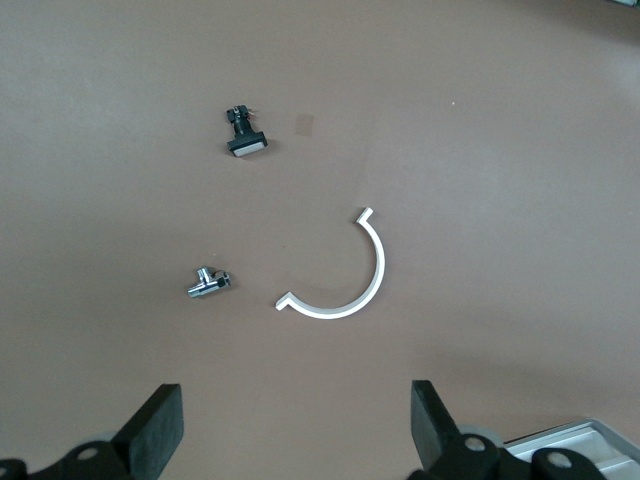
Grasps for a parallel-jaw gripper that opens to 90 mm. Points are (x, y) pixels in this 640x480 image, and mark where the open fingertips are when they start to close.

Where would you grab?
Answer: [[356, 289], [371, 303]]

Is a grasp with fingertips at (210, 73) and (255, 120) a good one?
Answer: No

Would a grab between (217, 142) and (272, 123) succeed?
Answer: Yes

